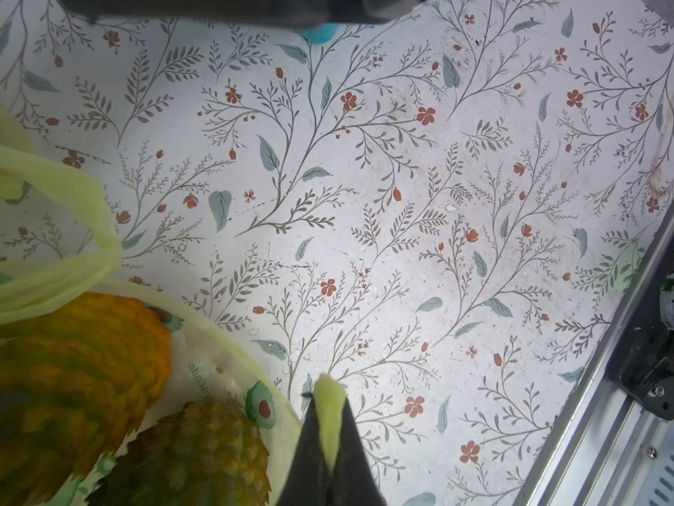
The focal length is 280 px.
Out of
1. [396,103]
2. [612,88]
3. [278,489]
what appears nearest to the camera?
[278,489]

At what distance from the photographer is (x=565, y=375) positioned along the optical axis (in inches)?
10.47

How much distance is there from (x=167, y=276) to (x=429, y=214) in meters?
0.23

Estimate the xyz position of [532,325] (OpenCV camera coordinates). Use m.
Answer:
(0.183, 0.063, 0.265)

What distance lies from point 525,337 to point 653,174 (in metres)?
0.21

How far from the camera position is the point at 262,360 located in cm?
23.5

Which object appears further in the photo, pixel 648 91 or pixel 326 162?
pixel 648 91

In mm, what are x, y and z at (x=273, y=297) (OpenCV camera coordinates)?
(-54, 36, 240)

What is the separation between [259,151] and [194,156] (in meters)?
0.05

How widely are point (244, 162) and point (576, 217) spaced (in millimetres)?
321

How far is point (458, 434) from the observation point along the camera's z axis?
25.0 centimetres

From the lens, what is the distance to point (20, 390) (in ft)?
0.36

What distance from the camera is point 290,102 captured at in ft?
0.83

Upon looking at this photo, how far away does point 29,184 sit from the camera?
224mm

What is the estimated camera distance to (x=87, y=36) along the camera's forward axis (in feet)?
0.78

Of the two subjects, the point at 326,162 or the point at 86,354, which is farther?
the point at 326,162

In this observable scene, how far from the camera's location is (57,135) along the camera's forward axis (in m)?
0.23

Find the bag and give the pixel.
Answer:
(38,272)
